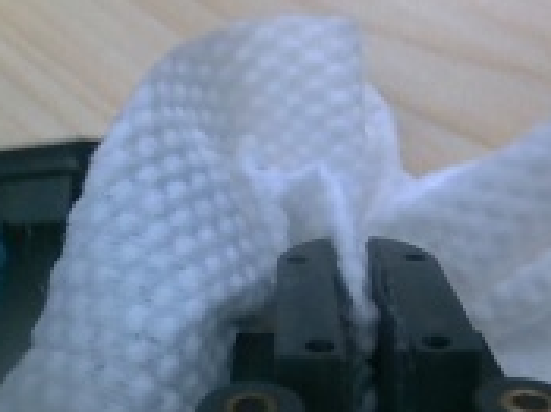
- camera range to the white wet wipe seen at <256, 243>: 8.5 cm
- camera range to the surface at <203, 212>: 8.0 cm
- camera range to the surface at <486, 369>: 6.7 cm
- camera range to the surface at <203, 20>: 16.7 cm
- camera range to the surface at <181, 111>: 8.5 cm
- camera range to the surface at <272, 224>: 8.9 cm
